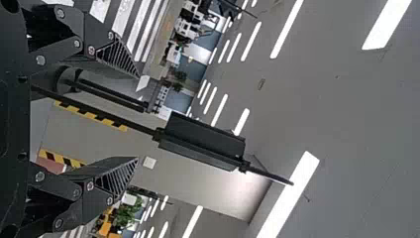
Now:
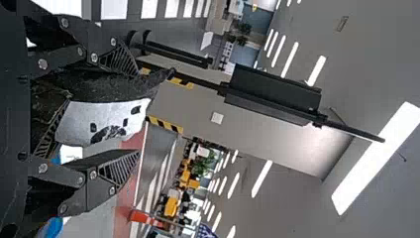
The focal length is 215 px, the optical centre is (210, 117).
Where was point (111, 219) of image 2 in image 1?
out of view
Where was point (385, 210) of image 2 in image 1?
out of view
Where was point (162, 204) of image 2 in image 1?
out of view
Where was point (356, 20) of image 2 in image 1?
[270, 83]
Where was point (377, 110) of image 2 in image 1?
[288, 158]
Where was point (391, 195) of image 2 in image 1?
[301, 233]
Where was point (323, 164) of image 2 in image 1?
[248, 207]
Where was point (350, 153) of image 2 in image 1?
[269, 196]
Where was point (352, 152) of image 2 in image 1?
[271, 195]
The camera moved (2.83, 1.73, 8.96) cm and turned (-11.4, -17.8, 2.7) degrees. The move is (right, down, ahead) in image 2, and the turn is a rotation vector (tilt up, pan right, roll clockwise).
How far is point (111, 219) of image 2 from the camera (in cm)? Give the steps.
In image 1: out of view, so can't triangulate
Depth by eye ≈ 345.1 cm
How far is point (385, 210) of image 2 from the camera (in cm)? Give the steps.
In image 1: out of view, so can't triangulate
Depth by eye ≈ 178.2 cm
